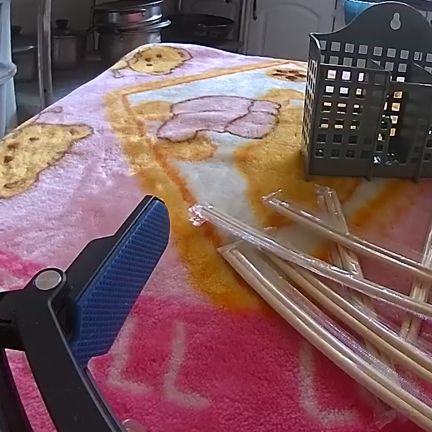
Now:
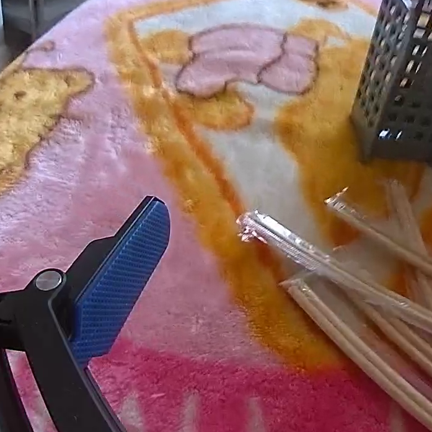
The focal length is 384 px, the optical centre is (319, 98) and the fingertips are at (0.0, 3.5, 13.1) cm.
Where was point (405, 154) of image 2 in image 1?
[342, 171]
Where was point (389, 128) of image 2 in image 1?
[322, 149]
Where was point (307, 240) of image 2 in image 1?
[247, 224]
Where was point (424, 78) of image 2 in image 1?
[341, 101]
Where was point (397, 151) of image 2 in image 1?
[334, 168]
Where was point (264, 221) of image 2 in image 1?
[211, 210]
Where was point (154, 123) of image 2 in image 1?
[137, 157]
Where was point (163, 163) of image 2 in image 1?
[141, 180]
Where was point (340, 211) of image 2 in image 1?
[275, 204]
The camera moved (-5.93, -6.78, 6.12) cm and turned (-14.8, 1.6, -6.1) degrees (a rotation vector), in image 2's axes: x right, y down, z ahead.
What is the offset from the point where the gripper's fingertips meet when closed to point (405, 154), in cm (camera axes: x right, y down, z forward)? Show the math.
In image 1: (342, 171)
Lens distortion: small
Corrected for the turn = (342, 171) rotated by (14.8, -1.6, 6.1) degrees = (328, 72)
Shift in y = 72 - 154 = -82 px
Pixels from centre = 72 - 98 = -26 px
Depth = (focal length * move down - pixels from centre * move ahead) / shift = (384 * (-6.78) - (-26) * 6.12) / (-82) = (-2603.52 - (-159.12)) / (-82) = -2444.4 / (-82) = 29.8 cm
Right of the camera: about 6.8 cm
Down from the camera: about 4.5 cm
Offset = (right, down, depth) - fingertips = (6.8, 4.5, 29.8) - (0.0, 3.5, 13.1) = (6.8, 1.0, 16.7) cm
If I closed now, would that point be between the fingertips? no
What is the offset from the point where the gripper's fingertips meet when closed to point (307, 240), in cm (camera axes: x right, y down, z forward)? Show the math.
In image 1: (247, 224)
Lens distortion: small
Corrected for the turn = (247, 224) rotated by (14.8, -1.6, 6.1) degrees = (232, 113)
Shift in y = 113 - 240 = -127 px
Pixels from centre = 113 - 98 = 15 px
Depth = (focal length * move down - pixels from centre * move ahead) / shift = (384 * (-6.78) - 15 * 6.12) / (-127) = (-2603.52 - 91.8) / (-127) = -2695.32 / (-127) = 21.2 cm
Right of the camera: about -0.7 cm
Down from the camera: about 8.3 cm
Offset = (right, down, depth) - fingertips = (-0.7, 8.3, 21.2) - (0.0, 3.5, 13.1) = (-0.7, 4.8, 8.1) cm
If I closed now, would that point be between the fingertips? no
